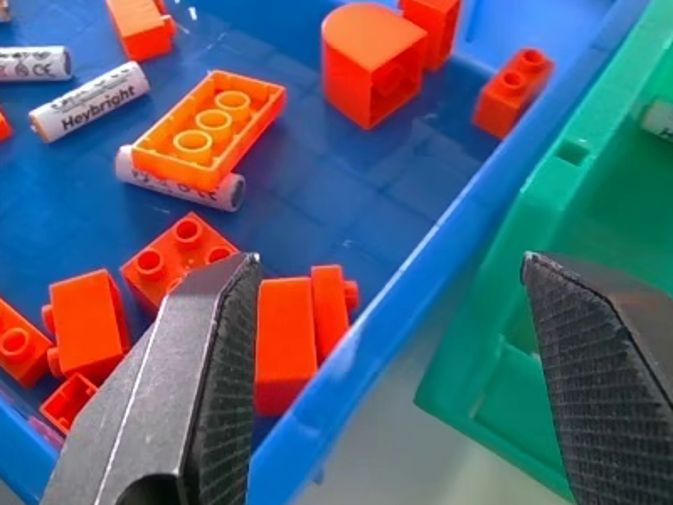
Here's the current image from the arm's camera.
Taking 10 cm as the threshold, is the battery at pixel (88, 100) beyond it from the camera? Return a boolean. True
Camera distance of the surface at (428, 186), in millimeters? 245 mm.
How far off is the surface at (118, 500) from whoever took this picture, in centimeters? 5.6 cm.
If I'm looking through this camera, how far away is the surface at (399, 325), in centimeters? 15.7 cm.
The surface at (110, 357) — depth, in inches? 7.4 in.
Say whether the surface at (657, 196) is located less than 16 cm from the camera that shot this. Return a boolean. False
